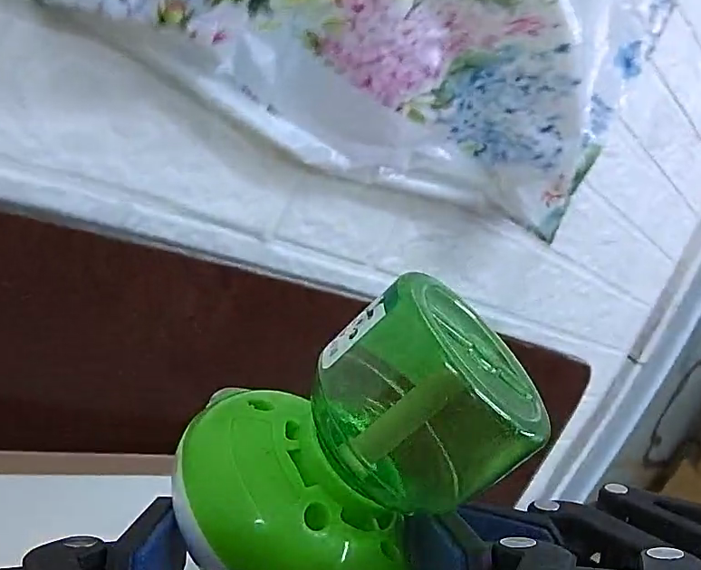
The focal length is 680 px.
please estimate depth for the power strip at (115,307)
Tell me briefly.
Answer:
This image doesn't seem to have a power strip in it.
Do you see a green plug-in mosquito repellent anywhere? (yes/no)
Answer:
Yes.
